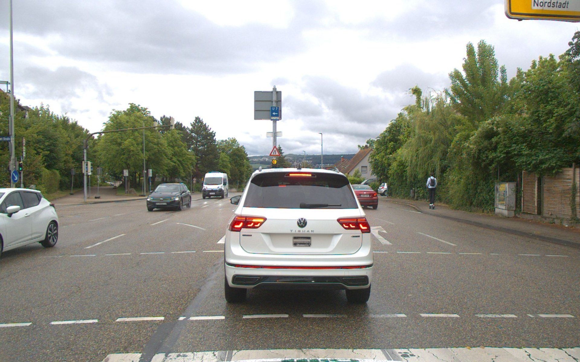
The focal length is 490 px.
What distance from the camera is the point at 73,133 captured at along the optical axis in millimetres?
66723

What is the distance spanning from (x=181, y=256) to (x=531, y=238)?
1026cm

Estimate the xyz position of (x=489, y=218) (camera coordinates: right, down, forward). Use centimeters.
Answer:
(787, 157, 1974)

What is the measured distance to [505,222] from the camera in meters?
18.2

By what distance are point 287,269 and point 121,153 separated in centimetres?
5751

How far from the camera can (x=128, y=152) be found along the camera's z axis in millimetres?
58243

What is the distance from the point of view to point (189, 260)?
9441 mm

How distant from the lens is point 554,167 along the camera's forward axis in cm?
1783

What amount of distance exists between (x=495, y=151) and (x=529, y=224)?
402 cm

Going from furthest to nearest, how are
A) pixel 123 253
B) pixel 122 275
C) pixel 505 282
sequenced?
pixel 123 253 → pixel 122 275 → pixel 505 282

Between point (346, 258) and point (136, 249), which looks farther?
point (136, 249)

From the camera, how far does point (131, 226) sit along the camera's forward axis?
57.1ft

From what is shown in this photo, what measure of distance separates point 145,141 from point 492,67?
4618cm

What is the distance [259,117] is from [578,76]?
24225 millimetres

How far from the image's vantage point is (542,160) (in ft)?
59.3

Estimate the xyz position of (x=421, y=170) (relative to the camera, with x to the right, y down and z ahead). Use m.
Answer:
(8.66, -0.47, 33.23)

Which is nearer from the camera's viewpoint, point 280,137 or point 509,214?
point 509,214

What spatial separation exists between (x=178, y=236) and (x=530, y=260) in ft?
28.7

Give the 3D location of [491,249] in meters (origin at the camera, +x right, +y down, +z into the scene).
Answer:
(4.69, 1.63, 11.61)

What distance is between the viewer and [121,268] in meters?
8.80

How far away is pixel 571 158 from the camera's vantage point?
1762 cm

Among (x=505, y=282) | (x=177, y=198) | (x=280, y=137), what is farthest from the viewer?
(x=280, y=137)

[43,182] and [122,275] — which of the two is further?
[43,182]
